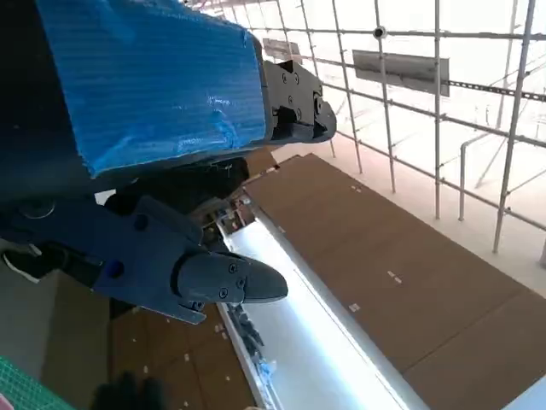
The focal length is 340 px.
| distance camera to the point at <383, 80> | 3.1 m |
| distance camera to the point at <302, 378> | 2.0 m |
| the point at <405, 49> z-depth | 2.7 m |
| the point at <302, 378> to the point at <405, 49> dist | 2.6 m |
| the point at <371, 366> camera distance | 1.9 m |
